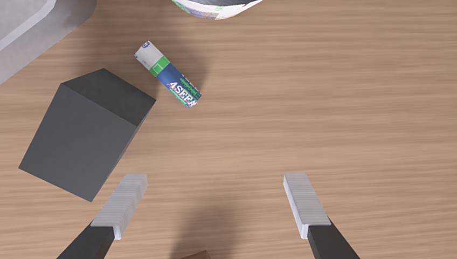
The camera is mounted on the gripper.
Check the distance from my fingertips to the block at pixel column 86, row 132. In cm, please. A rough figure will do. Say it as you would aloud.
Answer:
Seven centimetres
camera to the battery at pixel column 167, row 74 distance pls
In cm, please. A rough figure will do. Say it as you would aloud.
Answer:
Eighteen centimetres
my fingertips and the spot at pixel column 450, row 48, less than 30 centimetres apart? Yes or no?
Answer:
Yes
How far must you still advance to be level with the spot at pixel column 273, row 107 (cm)? A rough figure will do. Say it as you would aloud.
Answer:
Eight centimetres
How much lateral travel brings the tool tip in line with the battery at pixel column 167, row 74 (cm)? A rough figure will do. Say it as you would aloud.
Answer:
Left three centimetres
